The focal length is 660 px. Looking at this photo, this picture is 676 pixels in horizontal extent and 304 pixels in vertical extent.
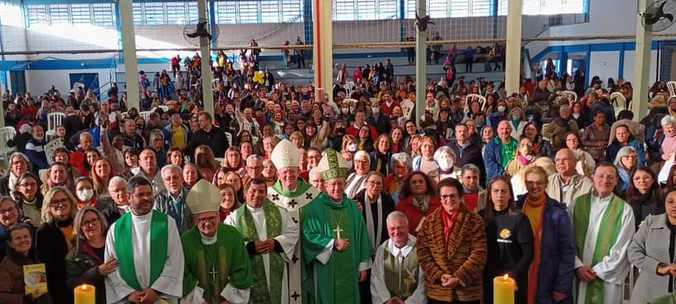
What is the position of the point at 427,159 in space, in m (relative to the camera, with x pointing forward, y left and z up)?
(6.34, -0.85, -0.07)

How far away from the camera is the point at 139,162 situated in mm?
6134

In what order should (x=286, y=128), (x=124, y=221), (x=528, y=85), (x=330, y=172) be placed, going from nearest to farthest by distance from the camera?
1. (x=124, y=221)
2. (x=330, y=172)
3. (x=286, y=128)
4. (x=528, y=85)

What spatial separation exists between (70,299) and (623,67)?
2035 cm

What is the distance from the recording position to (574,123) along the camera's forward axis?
27.6 ft

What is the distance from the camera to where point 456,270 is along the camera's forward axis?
396 cm

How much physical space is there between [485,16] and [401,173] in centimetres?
1542

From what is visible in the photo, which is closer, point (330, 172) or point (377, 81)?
point (330, 172)

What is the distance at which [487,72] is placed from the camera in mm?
23278

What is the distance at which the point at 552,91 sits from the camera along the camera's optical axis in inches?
596

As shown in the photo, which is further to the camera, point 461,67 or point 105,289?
point 461,67

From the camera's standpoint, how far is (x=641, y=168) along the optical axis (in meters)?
4.82

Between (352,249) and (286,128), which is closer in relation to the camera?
(352,249)

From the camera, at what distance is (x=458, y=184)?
401 cm

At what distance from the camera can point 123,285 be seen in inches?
146

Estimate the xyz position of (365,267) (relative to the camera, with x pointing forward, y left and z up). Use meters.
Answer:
(4.41, -0.18, -0.77)

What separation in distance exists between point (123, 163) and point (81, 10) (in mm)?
21902

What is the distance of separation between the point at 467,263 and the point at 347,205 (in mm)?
907

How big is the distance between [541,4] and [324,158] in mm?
21157

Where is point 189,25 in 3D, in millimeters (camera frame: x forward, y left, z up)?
(11406, 2561, 2174)

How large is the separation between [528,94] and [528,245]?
1132cm

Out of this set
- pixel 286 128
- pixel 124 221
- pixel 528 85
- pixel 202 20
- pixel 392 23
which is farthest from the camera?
pixel 392 23

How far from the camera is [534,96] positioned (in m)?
13.0
